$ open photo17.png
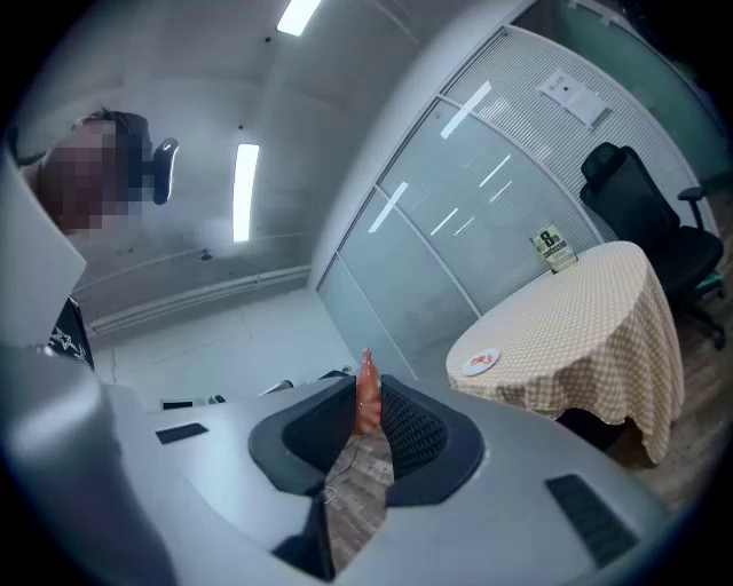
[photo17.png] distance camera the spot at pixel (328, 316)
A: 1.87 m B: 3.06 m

B

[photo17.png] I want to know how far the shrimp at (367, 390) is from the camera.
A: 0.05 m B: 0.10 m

B

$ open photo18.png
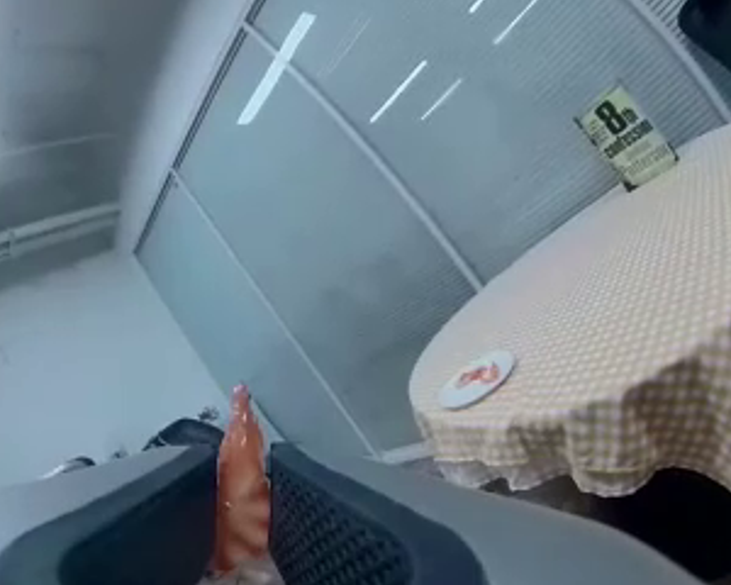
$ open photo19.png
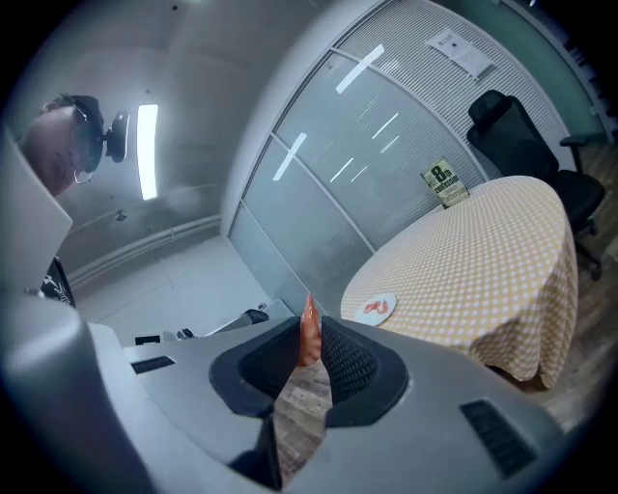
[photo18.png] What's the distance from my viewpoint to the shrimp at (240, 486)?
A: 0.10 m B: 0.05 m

A

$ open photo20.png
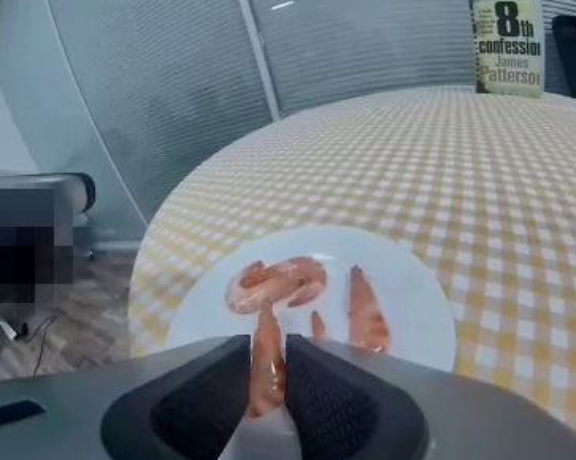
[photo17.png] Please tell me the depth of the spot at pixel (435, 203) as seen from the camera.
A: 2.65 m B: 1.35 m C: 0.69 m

B

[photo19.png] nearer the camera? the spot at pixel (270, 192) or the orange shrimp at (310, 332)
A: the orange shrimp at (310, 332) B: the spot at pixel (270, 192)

A

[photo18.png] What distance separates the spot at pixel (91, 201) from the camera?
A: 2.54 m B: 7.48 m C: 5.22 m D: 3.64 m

A

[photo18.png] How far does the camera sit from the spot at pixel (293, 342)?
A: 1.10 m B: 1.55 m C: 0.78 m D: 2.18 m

D

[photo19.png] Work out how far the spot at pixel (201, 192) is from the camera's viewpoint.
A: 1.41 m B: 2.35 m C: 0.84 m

B

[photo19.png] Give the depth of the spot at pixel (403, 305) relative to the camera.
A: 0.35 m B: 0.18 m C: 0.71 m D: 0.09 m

A

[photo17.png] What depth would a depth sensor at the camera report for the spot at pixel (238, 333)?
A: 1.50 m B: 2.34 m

B

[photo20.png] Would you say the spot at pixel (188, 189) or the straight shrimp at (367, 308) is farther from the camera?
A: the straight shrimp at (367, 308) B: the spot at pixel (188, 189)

B

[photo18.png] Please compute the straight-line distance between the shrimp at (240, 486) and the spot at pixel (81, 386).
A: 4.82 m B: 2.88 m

B

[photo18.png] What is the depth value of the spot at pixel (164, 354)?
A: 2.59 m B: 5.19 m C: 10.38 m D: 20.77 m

A

